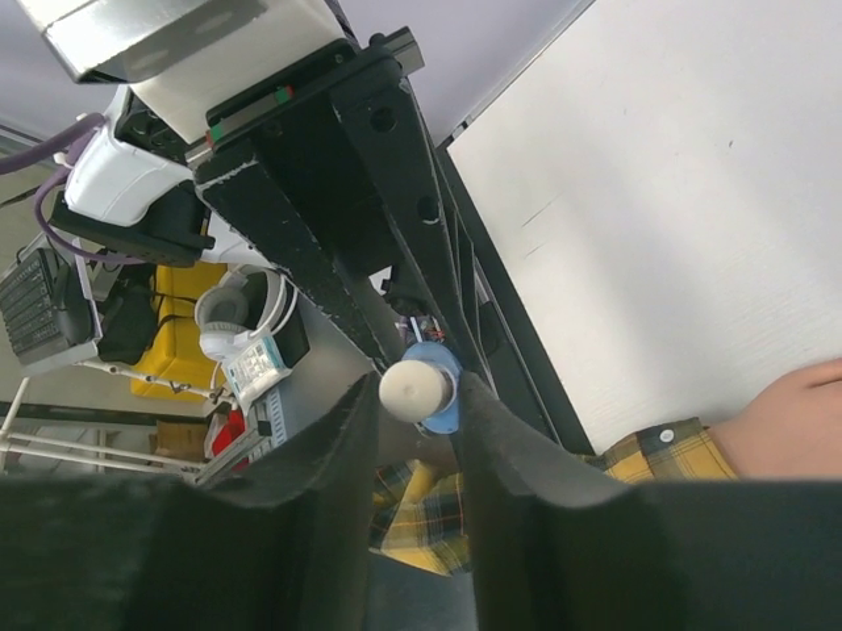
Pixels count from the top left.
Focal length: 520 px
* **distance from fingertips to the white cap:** 2.9 centimetres
